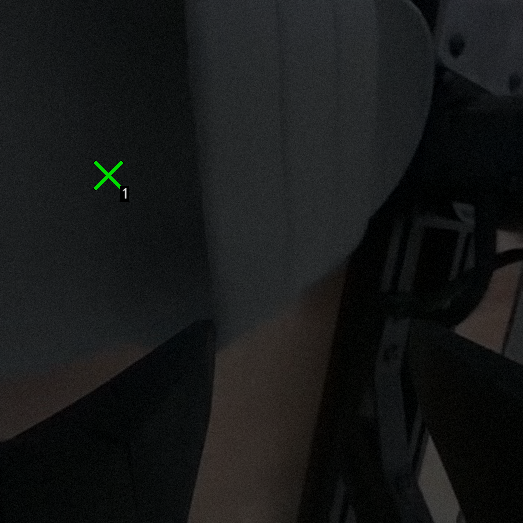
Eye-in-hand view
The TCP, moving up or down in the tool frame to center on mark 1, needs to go 3.0cm up.
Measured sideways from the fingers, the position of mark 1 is 6.0cm to the left.
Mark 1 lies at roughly 13.7cm from the camera.
